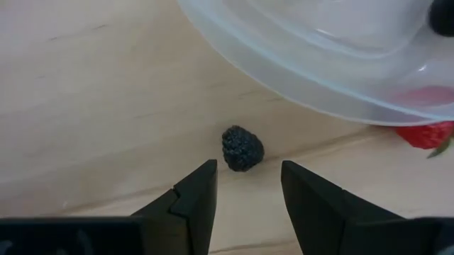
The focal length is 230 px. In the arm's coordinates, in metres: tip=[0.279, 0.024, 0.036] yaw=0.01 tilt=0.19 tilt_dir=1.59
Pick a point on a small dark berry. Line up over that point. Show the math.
Small dark berry: pixel (242, 147)
Going straight down, the gripper lands at: (246, 153)
Offset right in the picture ≈ -0.002 m
Offset up in the picture ≈ 0.003 m
Picture right, in the arm's axes = (cos(yaw), sin(yaw)) = (cos(0.01), sin(0.01)) = (1.000, 0.010)
Picture up, in the arm's axes = (-sin(yaw), cos(yaw)) = (-0.010, 1.000)
Move = offset right × picture right + offset up × picture up = -0.002 × (1.000, 0.010) + 0.003 × (-0.010, 1.000) = (-0.002, 0.003) m
New position = tip + move = (0.279, 0.024) + (-0.002, 0.003) = (0.277, 0.027) m
Length of the move = √((-0.002)² + 0.003²) = 0.004 m
Already lined up (within 0.02 m)? 0.004 < 0.02, so yes
